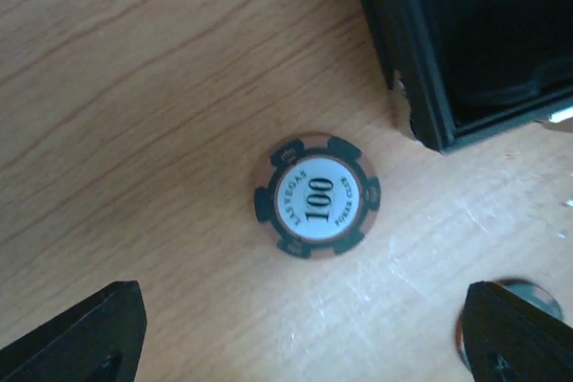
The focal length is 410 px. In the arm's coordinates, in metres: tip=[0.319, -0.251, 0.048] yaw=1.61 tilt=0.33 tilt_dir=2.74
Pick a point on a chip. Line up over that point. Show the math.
Chip: pixel (318, 184)
Where the gripper would land: (288, 255)
Offset right in the picture: about 0.009 m
Offset up in the picture: about 0.023 m
Picture right, in the arm's axes = (cos(yaw), sin(yaw)) = (cos(1.61), sin(1.61)) = (-0.039, 0.999)
Picture up, in the arm's axes = (-sin(yaw), cos(yaw)) = (-0.999, -0.039)
Move = offset right * picture right + offset up * picture up = 0.009 * (-0.039, 0.999) + 0.023 * (-0.999, -0.039) = (-0.023, 0.008) m
New position = tip + move = (0.319, -0.251) + (-0.023, 0.008) = (0.296, -0.243) m
Length of the move = sqrt((-0.023)^2 + 0.008^2) = 0.024 m
Lined up before the move (within 0.02 m)? 0.024 >= 0.02, so no
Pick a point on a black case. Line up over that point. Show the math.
Black case: pixel (501, 8)
Where the gripper would land: (288, 255)
Offset right in the picture: about 0.060 m
Offset up in the picture: about 0.074 m
Picture right, in the arm's axes = (cos(yaw), sin(yaw)) = (cos(1.61), sin(1.61)) = (-0.039, 0.999)
Picture up, in the arm's axes = (-sin(yaw), cos(yaw)) = (-0.999, -0.039)
Move = offset right * picture right + offset up * picture up = 0.060 * (-0.039, 0.999) + 0.074 * (-0.999, -0.039) = (-0.076, 0.057) m
New position = tip + move = (0.319, -0.251) + (-0.076, 0.057) = (0.243, -0.194) m
Length of the move = sqrt((-0.076)^2 + 0.057^2) = 0.095 m
Lined up before the move (within 0.02 m)? 0.095 >= 0.02, so no
